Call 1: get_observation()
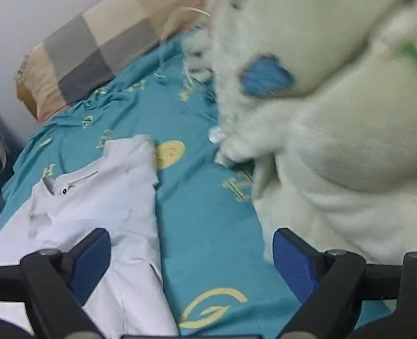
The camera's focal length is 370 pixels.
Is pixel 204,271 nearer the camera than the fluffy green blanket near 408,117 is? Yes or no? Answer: No.
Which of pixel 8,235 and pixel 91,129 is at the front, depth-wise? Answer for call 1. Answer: pixel 8,235
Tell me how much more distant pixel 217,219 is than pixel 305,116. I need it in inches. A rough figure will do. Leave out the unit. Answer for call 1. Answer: 10
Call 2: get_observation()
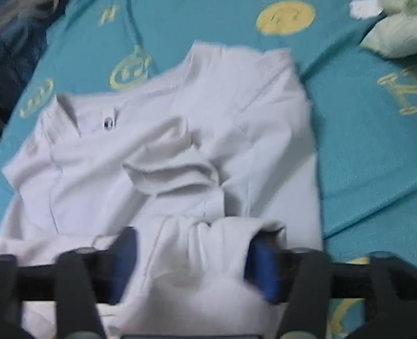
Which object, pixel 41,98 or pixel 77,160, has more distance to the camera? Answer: pixel 41,98
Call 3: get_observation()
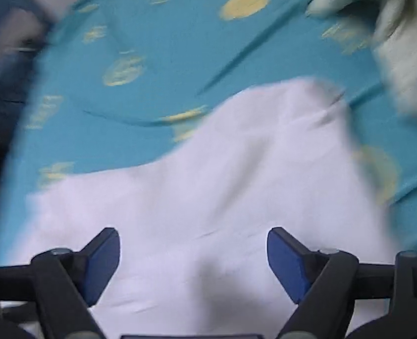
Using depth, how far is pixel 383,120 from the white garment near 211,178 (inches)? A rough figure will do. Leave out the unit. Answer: 6
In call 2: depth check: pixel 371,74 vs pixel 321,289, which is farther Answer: pixel 371,74
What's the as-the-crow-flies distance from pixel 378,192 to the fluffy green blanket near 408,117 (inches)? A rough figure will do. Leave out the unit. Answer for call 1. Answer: 2
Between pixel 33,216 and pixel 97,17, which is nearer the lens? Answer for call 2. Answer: pixel 33,216
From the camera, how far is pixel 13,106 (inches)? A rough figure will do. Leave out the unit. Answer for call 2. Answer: 44
